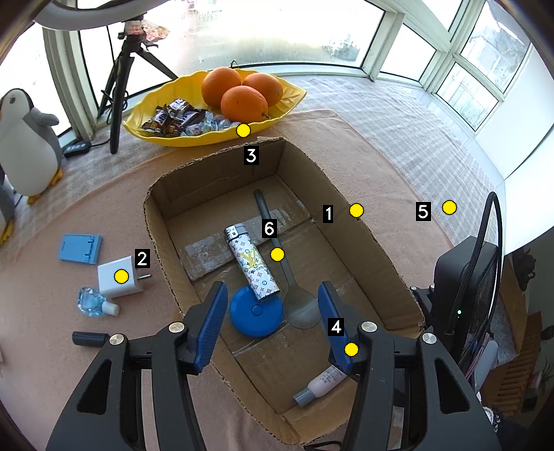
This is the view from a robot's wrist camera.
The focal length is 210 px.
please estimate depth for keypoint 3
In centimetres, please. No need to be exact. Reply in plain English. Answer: Depth: 25 cm.
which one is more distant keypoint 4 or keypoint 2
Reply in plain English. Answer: Keypoint 2 is more distant.
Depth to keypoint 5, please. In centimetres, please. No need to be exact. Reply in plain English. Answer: Keypoint 5 sits about 34 cm away.
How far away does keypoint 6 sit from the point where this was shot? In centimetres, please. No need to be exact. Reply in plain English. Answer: Roughly 22 cm from the viewpoint.
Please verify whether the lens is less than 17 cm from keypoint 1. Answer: no
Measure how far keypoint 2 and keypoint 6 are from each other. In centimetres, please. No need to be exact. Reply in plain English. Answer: About 16 cm.
